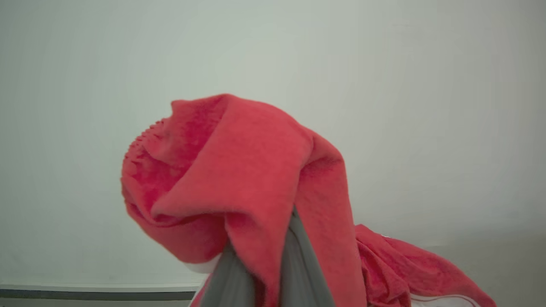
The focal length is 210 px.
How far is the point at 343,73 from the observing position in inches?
22.11

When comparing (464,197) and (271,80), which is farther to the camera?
(464,197)

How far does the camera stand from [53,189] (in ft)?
2.057

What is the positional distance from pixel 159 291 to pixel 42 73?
2.511ft

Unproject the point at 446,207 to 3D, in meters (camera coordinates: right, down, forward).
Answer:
(0.587, 0.127, 0.673)

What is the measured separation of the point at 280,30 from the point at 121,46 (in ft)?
1.375

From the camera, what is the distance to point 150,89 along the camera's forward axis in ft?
1.843

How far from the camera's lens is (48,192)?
0.629m

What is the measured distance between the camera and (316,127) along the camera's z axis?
59.7cm

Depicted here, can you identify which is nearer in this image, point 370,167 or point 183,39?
point 183,39

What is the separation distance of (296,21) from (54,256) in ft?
3.567

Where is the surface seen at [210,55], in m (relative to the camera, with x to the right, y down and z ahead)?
(-0.160, -0.302, 0.544)

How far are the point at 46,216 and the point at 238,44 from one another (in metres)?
0.823

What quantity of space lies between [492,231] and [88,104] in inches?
54.61

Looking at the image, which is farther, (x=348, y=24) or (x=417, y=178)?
(x=417, y=178)

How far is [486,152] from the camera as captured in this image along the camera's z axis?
24.54 inches

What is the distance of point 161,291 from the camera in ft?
2.369

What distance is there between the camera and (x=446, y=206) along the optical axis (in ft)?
2.202

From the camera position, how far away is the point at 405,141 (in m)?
0.612

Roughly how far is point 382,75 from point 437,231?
56.5 cm

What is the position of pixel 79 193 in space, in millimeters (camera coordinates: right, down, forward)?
(-602, 75, 632)
